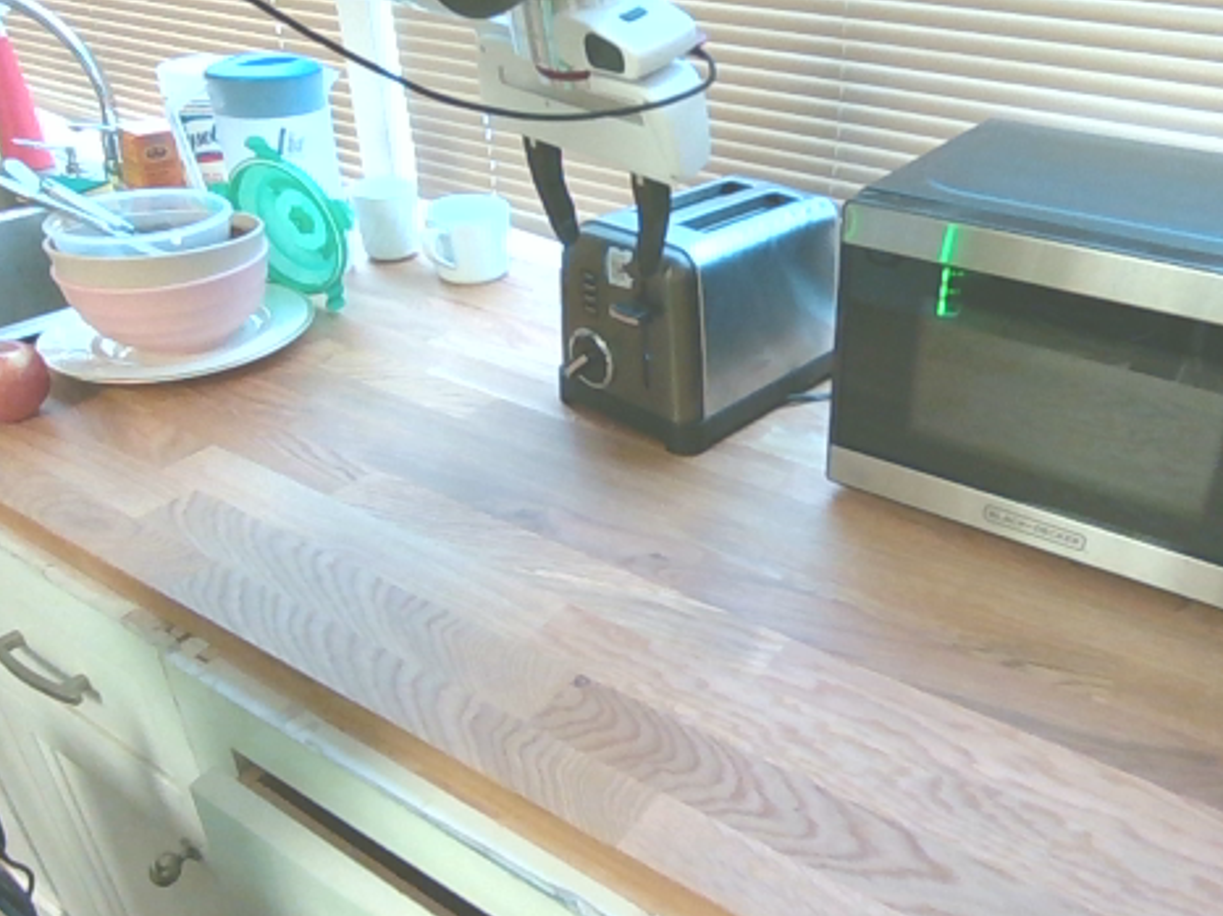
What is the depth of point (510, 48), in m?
0.738
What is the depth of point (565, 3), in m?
0.658
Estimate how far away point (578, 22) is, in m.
0.658
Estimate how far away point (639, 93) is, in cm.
67.4
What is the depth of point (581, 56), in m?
0.673
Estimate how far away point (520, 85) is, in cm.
75.5
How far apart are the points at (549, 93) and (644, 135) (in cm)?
8.7
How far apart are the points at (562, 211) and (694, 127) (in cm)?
17.4
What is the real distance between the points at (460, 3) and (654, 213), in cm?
22.1
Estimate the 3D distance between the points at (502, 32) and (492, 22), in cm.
2.0
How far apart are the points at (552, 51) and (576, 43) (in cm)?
2.0
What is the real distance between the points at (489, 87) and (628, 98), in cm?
14.1
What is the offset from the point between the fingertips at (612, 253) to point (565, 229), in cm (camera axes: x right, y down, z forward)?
-3.9, -2.0, 0.6
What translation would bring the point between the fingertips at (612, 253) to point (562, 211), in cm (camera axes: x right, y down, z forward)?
-3.9, -3.2, -0.5
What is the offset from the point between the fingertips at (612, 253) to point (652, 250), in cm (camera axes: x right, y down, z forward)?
3.5, 0.5, -4.3
